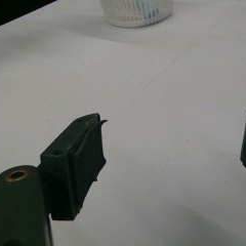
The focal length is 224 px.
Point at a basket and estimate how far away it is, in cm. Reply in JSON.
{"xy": [136, 11], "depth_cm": 34.3}
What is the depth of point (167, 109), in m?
0.205
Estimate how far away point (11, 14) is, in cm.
63.8
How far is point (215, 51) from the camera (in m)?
0.265
